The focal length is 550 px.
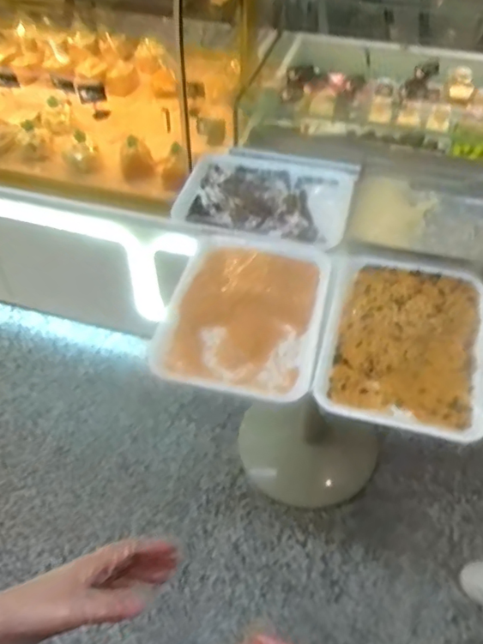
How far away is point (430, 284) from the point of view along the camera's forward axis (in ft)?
3.60

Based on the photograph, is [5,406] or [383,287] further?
[5,406]

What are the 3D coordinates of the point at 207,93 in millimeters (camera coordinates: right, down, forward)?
(-121, -805, 1930)

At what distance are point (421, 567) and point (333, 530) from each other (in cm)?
25.0

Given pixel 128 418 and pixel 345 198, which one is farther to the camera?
pixel 128 418

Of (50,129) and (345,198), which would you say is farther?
(50,129)

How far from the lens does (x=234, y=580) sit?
1.48m

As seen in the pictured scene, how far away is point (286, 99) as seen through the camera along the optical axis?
1.70 meters

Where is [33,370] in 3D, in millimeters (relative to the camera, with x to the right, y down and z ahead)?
(-790, 185, 2086)

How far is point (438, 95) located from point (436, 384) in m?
1.35

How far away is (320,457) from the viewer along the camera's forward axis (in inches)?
68.52

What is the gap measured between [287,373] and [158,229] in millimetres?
898

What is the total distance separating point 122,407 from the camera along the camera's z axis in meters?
1.89

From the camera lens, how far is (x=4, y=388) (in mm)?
1999

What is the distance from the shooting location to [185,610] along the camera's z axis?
1.43m

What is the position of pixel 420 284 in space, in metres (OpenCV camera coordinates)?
(0.360, -0.076, 1.096)

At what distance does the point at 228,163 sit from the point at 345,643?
4.100 ft

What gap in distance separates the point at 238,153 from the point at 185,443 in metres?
0.92

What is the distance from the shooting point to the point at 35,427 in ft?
6.19

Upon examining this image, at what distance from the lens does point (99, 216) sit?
1688 mm

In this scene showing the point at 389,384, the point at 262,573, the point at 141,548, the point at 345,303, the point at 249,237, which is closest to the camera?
the point at 141,548

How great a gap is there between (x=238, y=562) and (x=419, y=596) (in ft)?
1.59

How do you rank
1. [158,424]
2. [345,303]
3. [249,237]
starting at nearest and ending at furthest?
[345,303] < [249,237] < [158,424]
